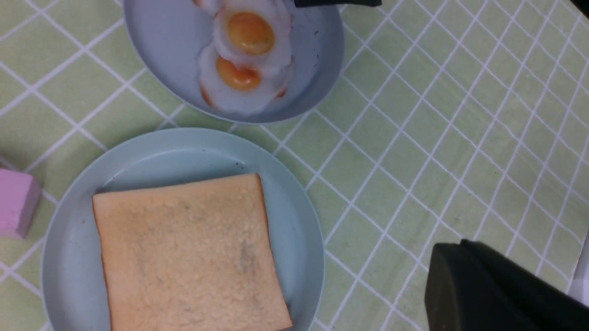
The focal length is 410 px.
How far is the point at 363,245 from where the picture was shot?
354 mm

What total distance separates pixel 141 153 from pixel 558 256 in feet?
1.359

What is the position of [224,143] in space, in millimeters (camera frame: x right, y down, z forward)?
(-56, -21, 322)

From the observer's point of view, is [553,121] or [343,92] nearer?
[343,92]

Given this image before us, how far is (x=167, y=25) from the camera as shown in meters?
0.343

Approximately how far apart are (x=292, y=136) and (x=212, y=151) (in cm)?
7.3

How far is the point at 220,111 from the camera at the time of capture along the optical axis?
337 mm

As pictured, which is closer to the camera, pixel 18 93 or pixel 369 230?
pixel 18 93

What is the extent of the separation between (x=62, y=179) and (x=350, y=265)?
22.5cm

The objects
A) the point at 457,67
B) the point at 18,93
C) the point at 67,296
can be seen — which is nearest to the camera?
the point at 67,296

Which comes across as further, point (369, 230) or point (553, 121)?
point (553, 121)

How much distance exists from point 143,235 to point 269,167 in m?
0.107

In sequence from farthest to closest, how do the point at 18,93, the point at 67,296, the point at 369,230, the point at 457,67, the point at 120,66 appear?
the point at 457,67, the point at 369,230, the point at 120,66, the point at 18,93, the point at 67,296

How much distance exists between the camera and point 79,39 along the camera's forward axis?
0.318 metres

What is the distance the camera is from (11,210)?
0.788 feet

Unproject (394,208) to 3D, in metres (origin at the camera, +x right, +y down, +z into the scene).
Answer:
(0.088, 0.035, 0.375)

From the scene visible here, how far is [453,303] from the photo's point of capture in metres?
0.091

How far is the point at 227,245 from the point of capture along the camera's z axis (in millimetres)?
289

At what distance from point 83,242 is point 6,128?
95mm

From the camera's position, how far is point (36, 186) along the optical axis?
10.35 inches

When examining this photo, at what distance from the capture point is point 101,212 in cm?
27.1

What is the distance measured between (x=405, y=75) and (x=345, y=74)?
70 mm

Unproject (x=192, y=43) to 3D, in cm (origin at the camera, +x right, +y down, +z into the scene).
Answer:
(-8.7, -10.6, 34.8)
